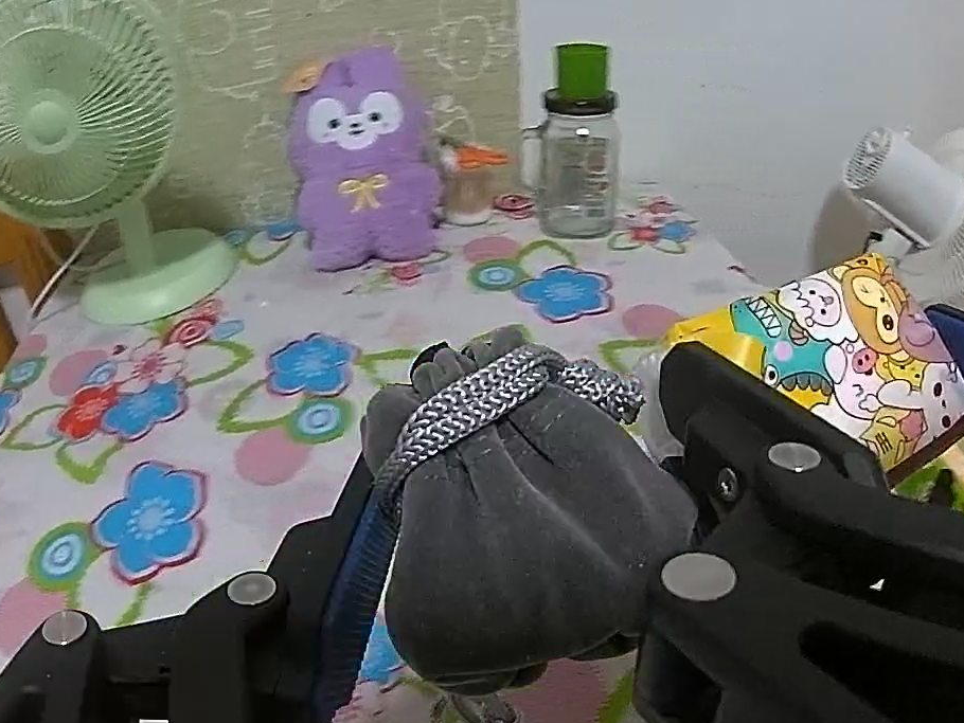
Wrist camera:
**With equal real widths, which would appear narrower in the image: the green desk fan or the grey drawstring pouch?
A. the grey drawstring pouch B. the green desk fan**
B

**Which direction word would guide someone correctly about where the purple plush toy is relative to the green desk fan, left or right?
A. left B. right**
B

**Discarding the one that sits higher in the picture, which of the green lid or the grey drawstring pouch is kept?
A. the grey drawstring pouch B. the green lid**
A

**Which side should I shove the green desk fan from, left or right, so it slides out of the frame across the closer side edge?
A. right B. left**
A

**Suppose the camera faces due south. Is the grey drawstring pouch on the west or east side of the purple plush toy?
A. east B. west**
B

